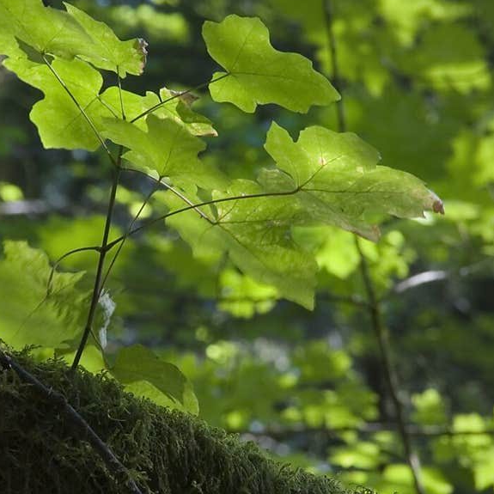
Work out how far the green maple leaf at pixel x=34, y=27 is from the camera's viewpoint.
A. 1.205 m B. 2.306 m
A.
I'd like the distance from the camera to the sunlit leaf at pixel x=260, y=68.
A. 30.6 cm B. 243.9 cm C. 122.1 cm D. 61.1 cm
C.
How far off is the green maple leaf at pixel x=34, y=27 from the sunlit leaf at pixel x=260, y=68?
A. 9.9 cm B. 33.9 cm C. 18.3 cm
C.
